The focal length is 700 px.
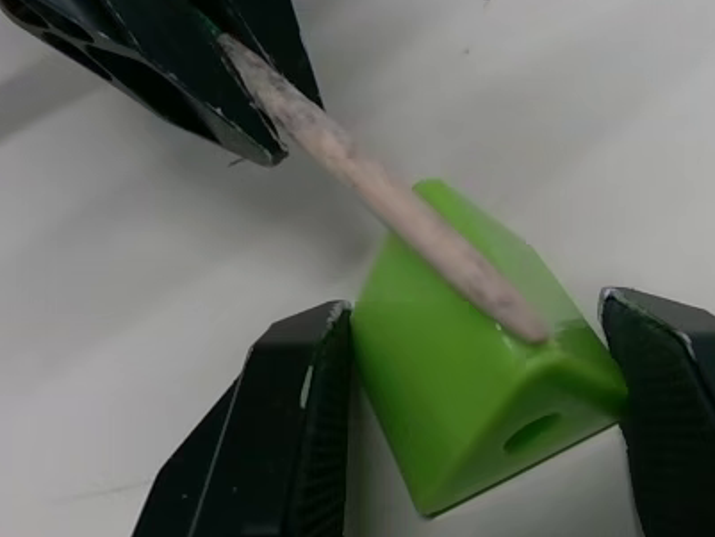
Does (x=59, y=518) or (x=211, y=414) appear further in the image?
(x=59, y=518)

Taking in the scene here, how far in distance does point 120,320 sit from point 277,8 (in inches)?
2.17

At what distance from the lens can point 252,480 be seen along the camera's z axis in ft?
0.207

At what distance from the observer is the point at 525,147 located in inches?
4.65

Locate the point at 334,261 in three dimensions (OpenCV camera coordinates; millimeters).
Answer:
(-4, -1, 112)

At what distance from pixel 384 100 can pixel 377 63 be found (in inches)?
0.40

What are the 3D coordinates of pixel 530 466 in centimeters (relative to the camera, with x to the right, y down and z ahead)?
(2.3, 2.6, 9.1)

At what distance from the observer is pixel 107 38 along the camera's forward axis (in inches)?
3.18

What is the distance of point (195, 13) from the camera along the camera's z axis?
0.277ft

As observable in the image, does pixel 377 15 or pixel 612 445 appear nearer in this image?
pixel 612 445

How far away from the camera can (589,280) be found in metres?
0.103

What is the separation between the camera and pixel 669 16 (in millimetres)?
129

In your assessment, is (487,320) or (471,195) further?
(471,195)

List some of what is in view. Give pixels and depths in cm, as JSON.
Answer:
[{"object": "light green block", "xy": [482, 354], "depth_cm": 7.6}]

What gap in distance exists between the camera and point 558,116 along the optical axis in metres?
0.121

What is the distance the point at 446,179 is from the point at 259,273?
1.36 inches

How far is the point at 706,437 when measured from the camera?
64mm

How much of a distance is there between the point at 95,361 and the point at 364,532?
50 mm
